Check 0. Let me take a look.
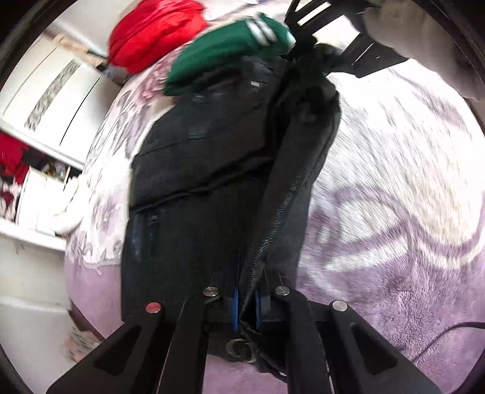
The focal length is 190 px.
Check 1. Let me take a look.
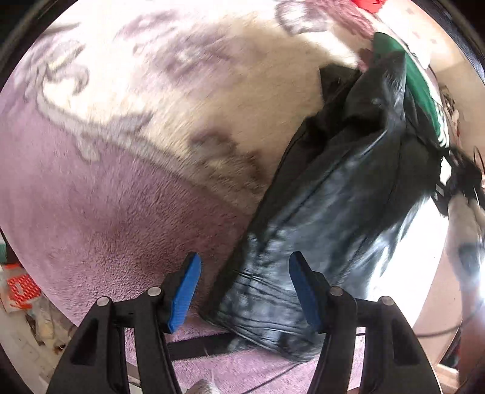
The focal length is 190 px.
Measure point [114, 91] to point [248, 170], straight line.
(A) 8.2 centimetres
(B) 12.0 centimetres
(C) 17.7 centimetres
C

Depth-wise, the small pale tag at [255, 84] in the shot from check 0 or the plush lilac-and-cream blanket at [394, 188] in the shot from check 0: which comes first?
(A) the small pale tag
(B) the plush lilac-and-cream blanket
B

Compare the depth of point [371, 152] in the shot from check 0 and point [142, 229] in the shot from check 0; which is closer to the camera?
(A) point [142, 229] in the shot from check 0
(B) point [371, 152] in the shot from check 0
B

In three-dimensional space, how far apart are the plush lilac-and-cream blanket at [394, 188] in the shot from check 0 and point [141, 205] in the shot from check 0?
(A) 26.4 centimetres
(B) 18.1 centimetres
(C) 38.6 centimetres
C

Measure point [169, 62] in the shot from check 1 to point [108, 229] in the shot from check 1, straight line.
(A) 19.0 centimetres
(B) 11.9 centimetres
A

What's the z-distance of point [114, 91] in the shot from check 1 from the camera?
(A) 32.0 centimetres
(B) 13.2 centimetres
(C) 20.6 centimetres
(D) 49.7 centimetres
B

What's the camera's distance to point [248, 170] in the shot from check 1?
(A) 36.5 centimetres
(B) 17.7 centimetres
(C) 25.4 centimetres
B

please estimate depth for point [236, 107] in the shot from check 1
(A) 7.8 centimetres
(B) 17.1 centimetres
B

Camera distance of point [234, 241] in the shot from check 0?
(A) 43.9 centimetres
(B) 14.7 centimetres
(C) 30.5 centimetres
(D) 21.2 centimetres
D

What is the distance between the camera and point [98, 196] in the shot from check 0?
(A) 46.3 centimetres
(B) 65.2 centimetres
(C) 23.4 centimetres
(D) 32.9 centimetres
A

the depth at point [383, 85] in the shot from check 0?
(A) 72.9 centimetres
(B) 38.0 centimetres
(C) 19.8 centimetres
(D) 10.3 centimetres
C

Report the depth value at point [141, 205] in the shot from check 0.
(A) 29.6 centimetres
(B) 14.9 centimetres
A

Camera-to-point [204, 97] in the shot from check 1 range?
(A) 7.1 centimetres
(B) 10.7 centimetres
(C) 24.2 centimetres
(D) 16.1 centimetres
D

